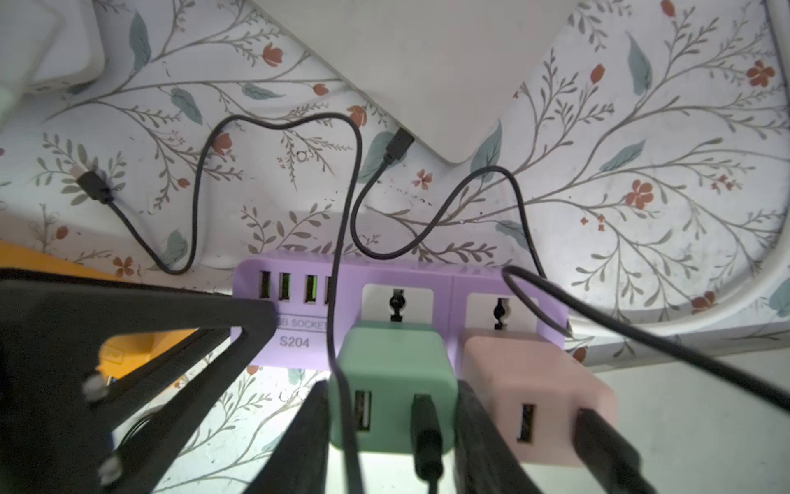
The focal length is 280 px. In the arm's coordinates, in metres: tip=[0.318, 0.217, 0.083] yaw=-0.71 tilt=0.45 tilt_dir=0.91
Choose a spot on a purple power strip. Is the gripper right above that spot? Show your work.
Purple power strip: at (444, 278)
Going straight down, the gripper lands at: (393, 399)
Gap right in the image ≈ 0.023 m
Gap up in the image ≈ 0.034 m
Image right, in the arm's axes = (cos(yaw), sin(yaw)) = (cos(-0.71), sin(-0.71)) = (0.758, -0.652)
Image up, in the arm's axes = (-sin(yaw), cos(yaw)) = (0.652, 0.758)
Move = gap right · image right + gap up · image up = 0.023 · (0.758, -0.652) + 0.034 · (0.652, 0.758) = (0.040, 0.011) m
New position = tip + move = (0.318, 0.217) + (0.040, 0.011) = (0.358, 0.228) m
Distance to move = √(0.040² + 0.011²) = 0.041 m
Lined up (within 0.02 m)? 0.041 ≥ 0.02, so no
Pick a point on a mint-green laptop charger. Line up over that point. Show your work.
Mint-green laptop charger: at (394, 364)
Going straight down, the gripper lands at: (393, 399)
Gap right in the image ≈ 0.000 m
Gap up in the image ≈ 0.013 m
Image right, in the arm's axes = (cos(yaw), sin(yaw)) = (cos(-0.71), sin(-0.71)) = (0.758, -0.652)
Image up, in the arm's axes = (-sin(yaw), cos(yaw)) = (0.652, 0.758)
Move = gap right · image right + gap up · image up = 0.000 · (0.758, -0.652) + 0.013 · (0.652, 0.758) = (0.008, 0.010) m
New position = tip + move = (0.318, 0.217) + (0.008, 0.010) = (0.326, 0.227) m
Distance to move = √(0.008² + 0.010²) = 0.013 m
Lined up to begin with (within 0.02 m)? 0.013 < 0.02, so yes
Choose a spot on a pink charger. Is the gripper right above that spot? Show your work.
Pink charger: at (534, 397)
Going straight down, the gripper lands at: (393, 399)
Gap right in the image ≈ 0.047 m
Gap up in the image ≈ 0.002 m
Image right, in the arm's axes = (cos(yaw), sin(yaw)) = (cos(-0.71), sin(-0.71)) = (0.758, -0.652)
Image up, in the arm's axes = (-sin(yaw), cos(yaw)) = (0.652, 0.758)
Move = gap right · image right + gap up · image up = 0.047 · (0.758, -0.652) + 0.002 · (0.652, 0.758) = (0.037, -0.029) m
New position = tip + move = (0.318, 0.217) + (0.037, -0.029) = (0.355, 0.188) m
Distance to move = √(0.037² + (-0.029)²) = 0.047 m
Lined up (within 0.02 m)? 0.047 ≥ 0.02, so no
